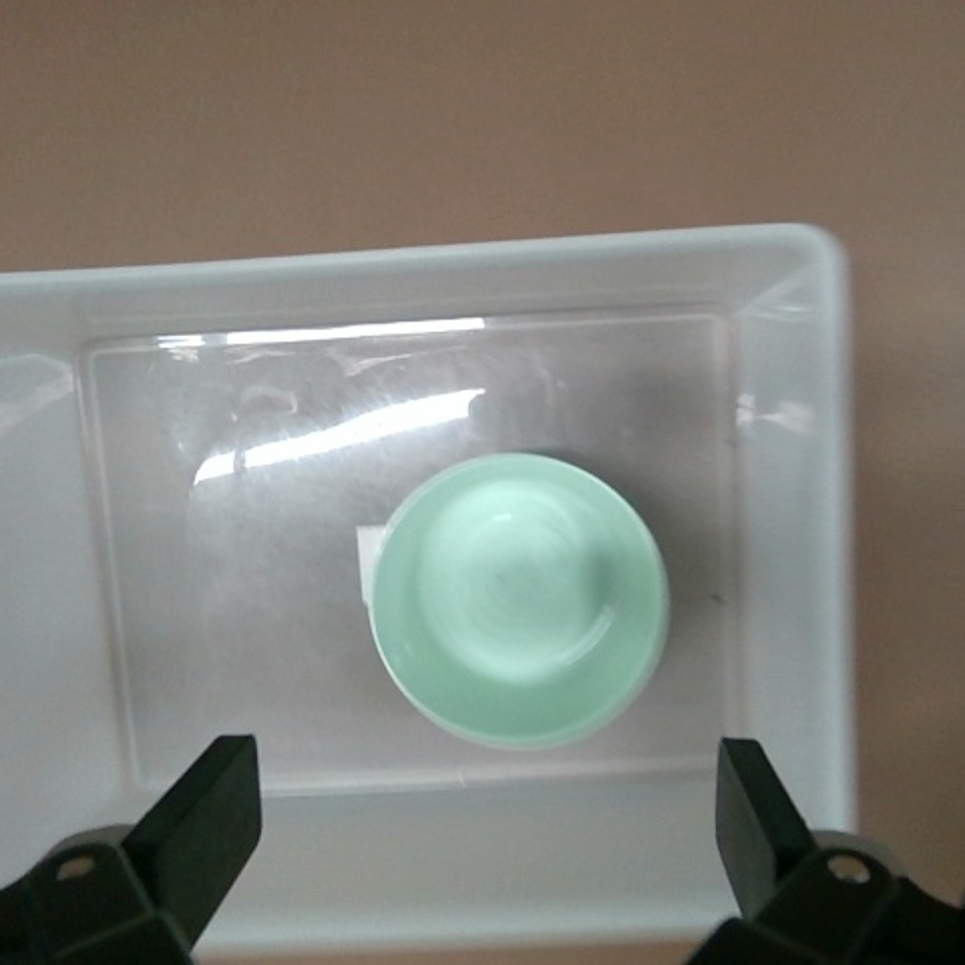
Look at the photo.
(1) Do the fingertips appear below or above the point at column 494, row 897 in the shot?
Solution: Above.
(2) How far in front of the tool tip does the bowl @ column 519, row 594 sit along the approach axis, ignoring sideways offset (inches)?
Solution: Approx. 7.6in.
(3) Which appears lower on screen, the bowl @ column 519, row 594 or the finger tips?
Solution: The finger tips.
